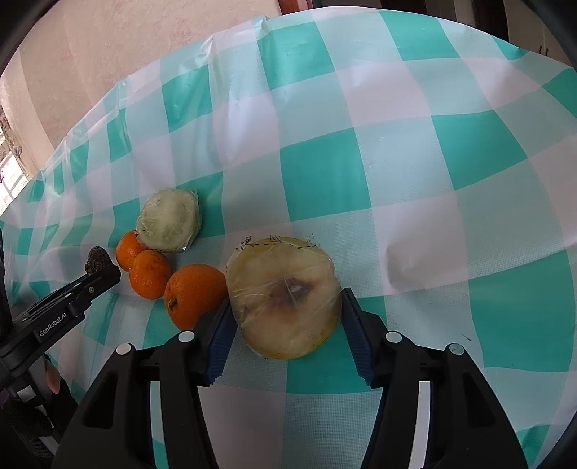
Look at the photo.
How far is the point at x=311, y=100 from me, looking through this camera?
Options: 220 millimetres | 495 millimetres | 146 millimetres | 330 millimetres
146 millimetres

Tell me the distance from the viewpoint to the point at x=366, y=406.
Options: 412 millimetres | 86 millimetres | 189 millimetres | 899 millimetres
86 millimetres

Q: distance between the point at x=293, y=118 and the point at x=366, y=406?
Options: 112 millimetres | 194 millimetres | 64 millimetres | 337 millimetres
194 millimetres

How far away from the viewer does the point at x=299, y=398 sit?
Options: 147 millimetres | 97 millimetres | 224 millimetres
97 millimetres

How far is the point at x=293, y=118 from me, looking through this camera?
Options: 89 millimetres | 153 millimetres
153 millimetres

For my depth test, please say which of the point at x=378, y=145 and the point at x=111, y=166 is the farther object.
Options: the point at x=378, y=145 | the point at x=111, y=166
the point at x=111, y=166

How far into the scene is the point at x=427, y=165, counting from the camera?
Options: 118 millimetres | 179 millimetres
118 millimetres

